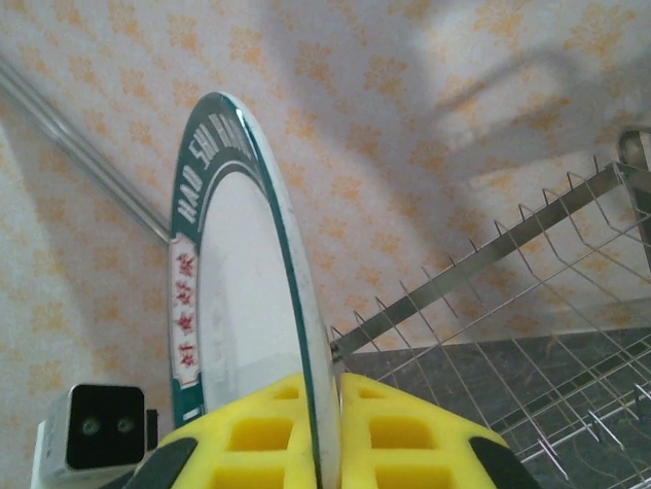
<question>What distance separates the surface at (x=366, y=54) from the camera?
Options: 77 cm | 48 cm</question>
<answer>48 cm</answer>
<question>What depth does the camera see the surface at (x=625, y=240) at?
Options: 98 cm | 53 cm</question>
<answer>53 cm</answer>
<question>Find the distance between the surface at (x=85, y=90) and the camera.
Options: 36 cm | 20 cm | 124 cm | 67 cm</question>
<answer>67 cm</answer>
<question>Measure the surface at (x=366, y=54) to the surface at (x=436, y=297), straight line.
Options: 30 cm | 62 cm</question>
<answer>30 cm</answer>
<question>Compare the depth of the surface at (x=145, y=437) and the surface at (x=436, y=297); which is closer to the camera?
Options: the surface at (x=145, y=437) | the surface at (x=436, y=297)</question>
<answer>the surface at (x=145, y=437)</answer>
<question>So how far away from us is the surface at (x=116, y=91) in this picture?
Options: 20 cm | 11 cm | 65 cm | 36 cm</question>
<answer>65 cm</answer>
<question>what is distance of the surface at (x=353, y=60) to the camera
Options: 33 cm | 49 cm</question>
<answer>49 cm</answer>
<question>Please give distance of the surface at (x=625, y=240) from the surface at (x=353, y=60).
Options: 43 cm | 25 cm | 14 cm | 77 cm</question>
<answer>43 cm</answer>
